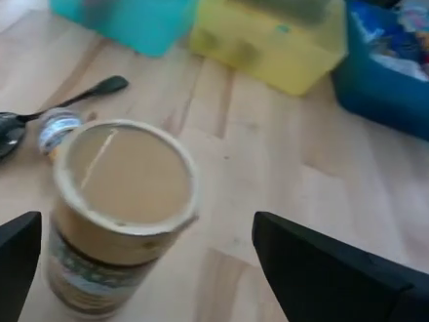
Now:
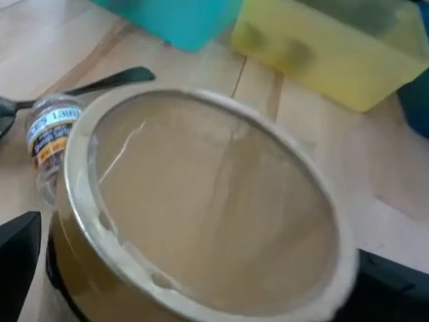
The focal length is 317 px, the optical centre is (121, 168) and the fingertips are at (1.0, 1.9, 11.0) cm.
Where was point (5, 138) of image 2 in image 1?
[20, 145]
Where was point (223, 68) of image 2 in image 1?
[184, 69]
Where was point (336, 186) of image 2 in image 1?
[272, 158]
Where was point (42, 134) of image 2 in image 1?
[50, 139]
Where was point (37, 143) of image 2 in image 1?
[48, 146]
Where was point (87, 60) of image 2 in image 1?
[73, 75]
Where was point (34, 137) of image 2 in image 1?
[44, 142]
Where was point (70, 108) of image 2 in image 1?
[68, 119]
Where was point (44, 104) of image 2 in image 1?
[47, 117]
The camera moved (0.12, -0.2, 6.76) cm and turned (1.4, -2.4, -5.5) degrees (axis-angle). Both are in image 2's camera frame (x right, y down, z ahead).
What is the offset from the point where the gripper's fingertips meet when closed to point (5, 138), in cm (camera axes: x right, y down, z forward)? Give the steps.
Same point in image 1: (20, 145)
Lens distortion: small
With the camera's turn undone = (20, 145) rotated by (-1.4, 2.4, 5.5) degrees = (37, 144)
Shift in x = 37 - 5 = 32 px
Pixels from centre = 37 - 121 = -84 px
Depth = (focal length · move right - pixels from centre · move ahead) / shift = (317 · 0.12 - (-84) · 6.76) / 32 = (38.04 - (-567.84)) / 32 = 605.88 / 32 = 18.9 cm
Right of the camera = (x - centre x) · depth / focal length = (5 - 121) · 18.9 / 317 = -6.9 cm
Down from the camera = (y - centre y) · depth / focal length = (138 - 168) · 18.9 / 317 = -1.8 cm
From the fingertips = (right, down, depth) - fingertips = (-6.9, -1.8, 18.9) - (1.0, 1.9, 11.0) = (-7.9, -3.7, 7.9) cm
Between the fingers? no
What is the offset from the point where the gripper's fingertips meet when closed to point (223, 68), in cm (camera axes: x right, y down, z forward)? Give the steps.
Same point in image 1: (184, 69)
Lens distortion: small
With the camera's turn undone = (184, 69) rotated by (-1.4, 2.4, 5.5) degrees = (206, 84)
Shift in x = 206 - 223 = -17 px
Pixels from centre = 206 - 121 = 85 px
Depth = (focal length · move right - pixels from centre · move ahead) / shift = (317 · 0.12 - 85 · 6.76) / (-17) = (38.04 - 574.6) / (-17) = -536.56 / (-17) = 31.6 cm
Right of the camera = (x - centre x) · depth / focal length = (223 - 121) · 31.6 / 317 = 10.2 cm
Down from the camera = (y - centre y) · depth / focal length = (68 - 168) · 31.6 / 317 = -10.0 cm
From the fingertips = (right, down, depth) - fingertips = (10.2, -10.0, 31.6) - (1.0, 1.9, 11.0) = (9.2, -11.9, 20.6) cm
Between the fingers? no
